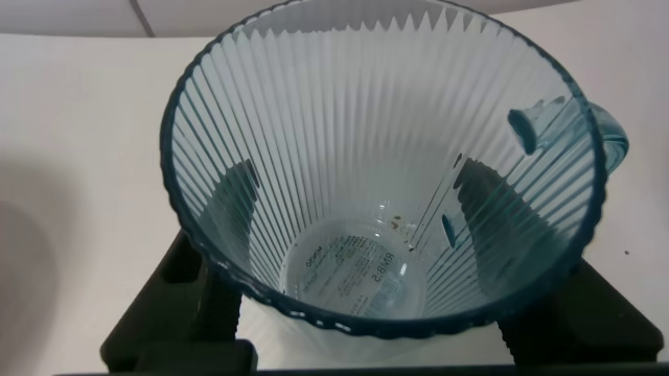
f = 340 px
Between the point at column 132, row 282 and the point at column 639, row 81, what's closest to the camera? Answer in JSON.
=> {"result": "point at column 132, row 282"}
Between the point at column 113, row 227 and the point at column 624, row 333, what's closest to the camera? Answer in JSON.
=> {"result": "point at column 624, row 333"}
Between the point at column 74, row 228 and the point at column 48, row 109, what's closest to the camera? Answer in JSON.
=> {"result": "point at column 74, row 228"}
Camera distance of the point at column 622, row 39 (centimeters)? Answer in JSON.
=> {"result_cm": 24.3}
Distance of the point at column 132, row 282 relative to the point at column 74, row 228 (centimeters)? Answer in JSON.
=> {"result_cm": 5.0}
Estimate, in the real 3D scene, the distance from the point at column 48, row 109 to the point at column 113, row 227. In centimeters, please. Answer in JSON.
=> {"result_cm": 11.3}
How far from the point at column 624, row 333 is the point at column 639, row 81 (centimeters)? Answer in JSON.
=> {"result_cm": 23.9}
